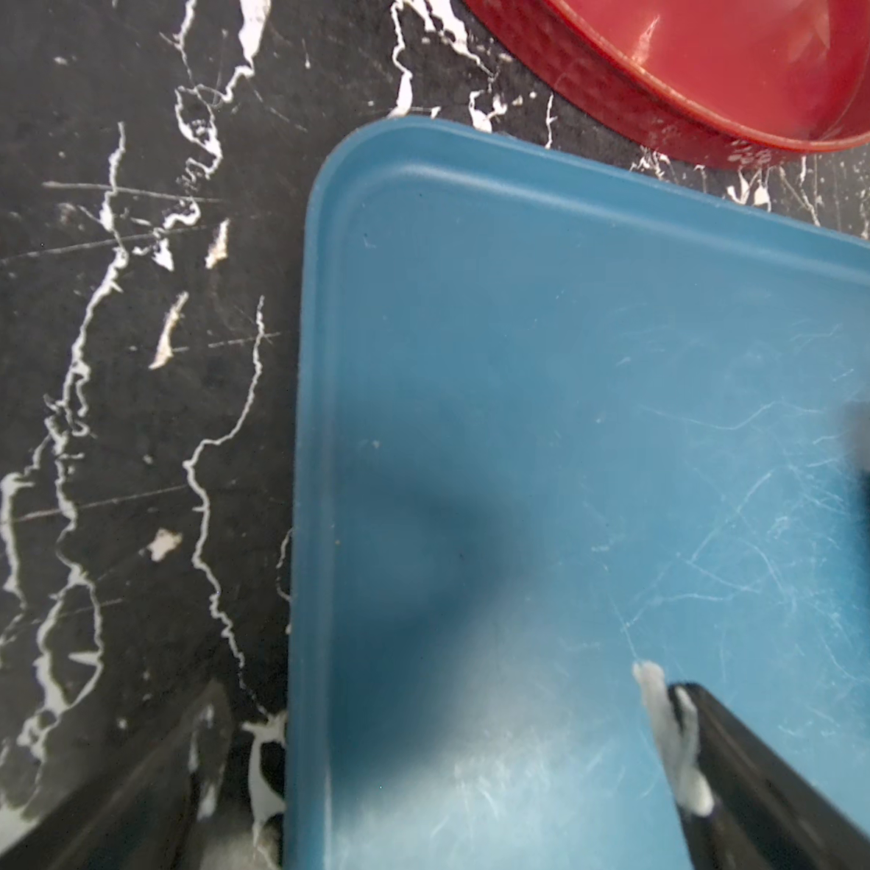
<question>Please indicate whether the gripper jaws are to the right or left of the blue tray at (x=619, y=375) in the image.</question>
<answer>left</answer>
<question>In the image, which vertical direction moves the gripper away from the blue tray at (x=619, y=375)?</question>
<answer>down</answer>
